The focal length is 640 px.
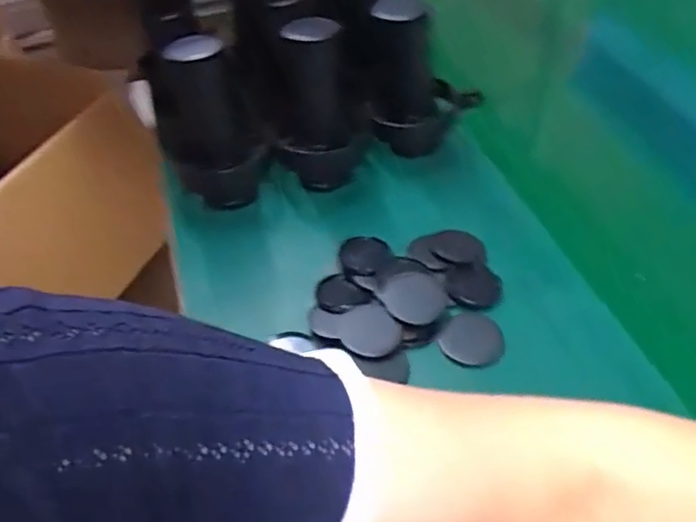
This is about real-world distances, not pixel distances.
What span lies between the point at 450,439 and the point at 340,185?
42.9 cm

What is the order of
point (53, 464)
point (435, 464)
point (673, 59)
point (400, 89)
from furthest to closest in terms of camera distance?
point (673, 59) > point (400, 89) > point (435, 464) > point (53, 464)

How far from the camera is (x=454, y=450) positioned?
0.269 meters

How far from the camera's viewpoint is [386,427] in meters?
0.258

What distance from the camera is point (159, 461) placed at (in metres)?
0.185

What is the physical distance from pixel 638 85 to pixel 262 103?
140.9cm

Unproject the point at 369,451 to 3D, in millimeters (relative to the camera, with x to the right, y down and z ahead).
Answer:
(8, 73, 247)

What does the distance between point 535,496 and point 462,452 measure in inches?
1.36

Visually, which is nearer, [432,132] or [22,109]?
[432,132]

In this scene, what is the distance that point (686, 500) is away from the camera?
27.0cm

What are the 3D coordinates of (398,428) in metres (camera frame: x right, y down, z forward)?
(0.021, 0.068, 0.262)

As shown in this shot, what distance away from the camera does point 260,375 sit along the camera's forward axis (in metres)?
0.216

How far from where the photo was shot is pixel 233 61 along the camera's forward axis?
2.508 ft

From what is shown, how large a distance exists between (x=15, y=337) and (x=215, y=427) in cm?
6.3

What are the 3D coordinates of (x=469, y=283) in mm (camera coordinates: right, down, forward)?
(110, 20, 579)

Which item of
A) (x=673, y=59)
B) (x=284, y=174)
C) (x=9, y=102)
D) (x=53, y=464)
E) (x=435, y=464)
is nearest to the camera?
(x=53, y=464)

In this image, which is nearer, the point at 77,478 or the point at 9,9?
the point at 77,478

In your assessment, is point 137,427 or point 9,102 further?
point 9,102

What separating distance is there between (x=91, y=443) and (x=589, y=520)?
203 mm

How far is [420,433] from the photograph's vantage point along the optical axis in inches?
10.46

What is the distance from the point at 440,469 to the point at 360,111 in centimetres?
53.6

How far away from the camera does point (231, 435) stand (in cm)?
19.8

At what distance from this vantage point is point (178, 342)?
0.672 ft
